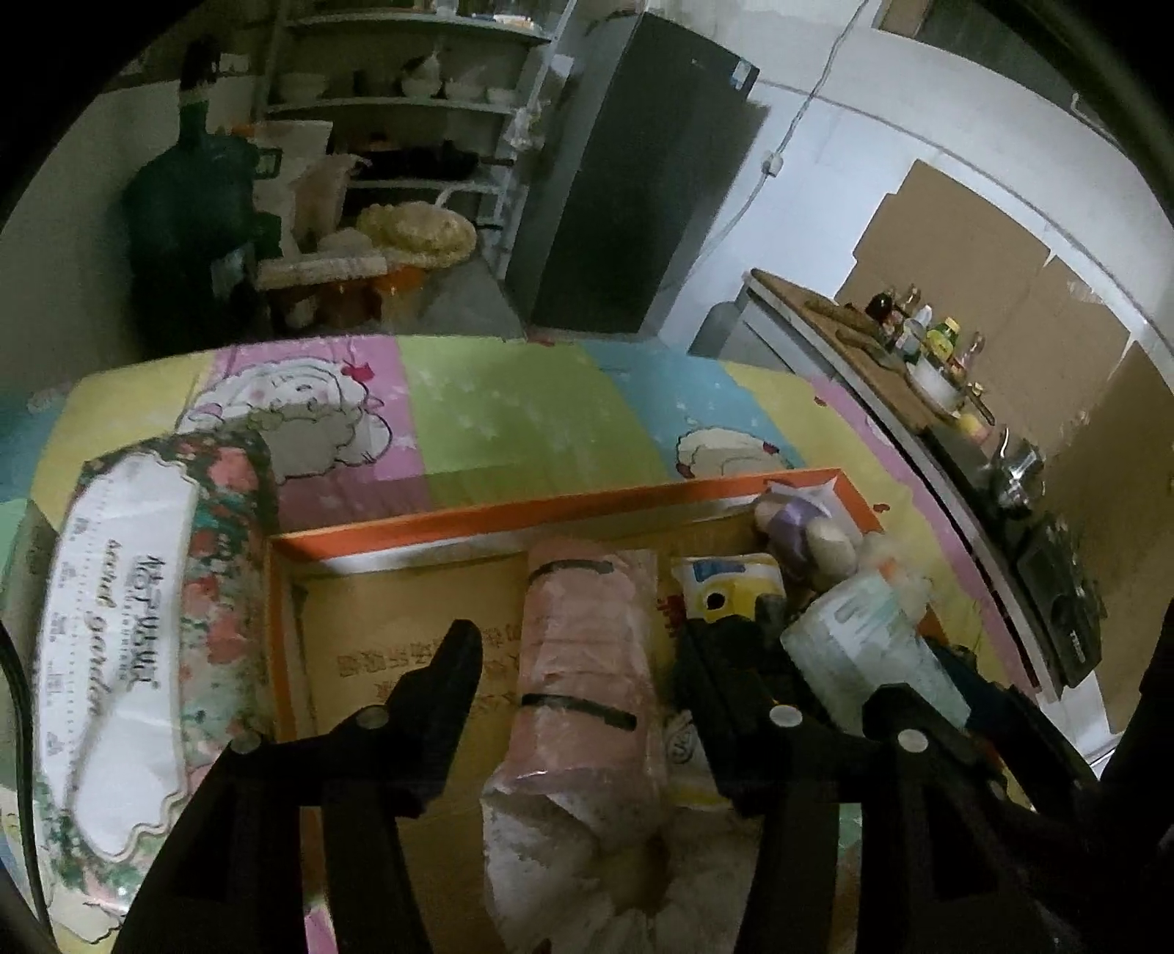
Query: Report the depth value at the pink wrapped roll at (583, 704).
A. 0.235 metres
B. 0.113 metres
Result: B
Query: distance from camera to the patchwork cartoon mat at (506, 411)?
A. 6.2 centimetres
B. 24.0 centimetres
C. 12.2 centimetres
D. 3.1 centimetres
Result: B
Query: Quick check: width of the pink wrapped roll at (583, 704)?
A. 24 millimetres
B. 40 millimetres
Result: B
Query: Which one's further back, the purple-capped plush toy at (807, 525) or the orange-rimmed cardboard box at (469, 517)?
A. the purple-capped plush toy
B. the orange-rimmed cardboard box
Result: A
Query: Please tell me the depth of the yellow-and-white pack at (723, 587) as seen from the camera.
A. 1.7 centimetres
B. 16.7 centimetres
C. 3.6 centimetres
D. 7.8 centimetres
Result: B
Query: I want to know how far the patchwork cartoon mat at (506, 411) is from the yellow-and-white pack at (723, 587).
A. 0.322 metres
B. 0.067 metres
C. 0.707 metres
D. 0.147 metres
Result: D
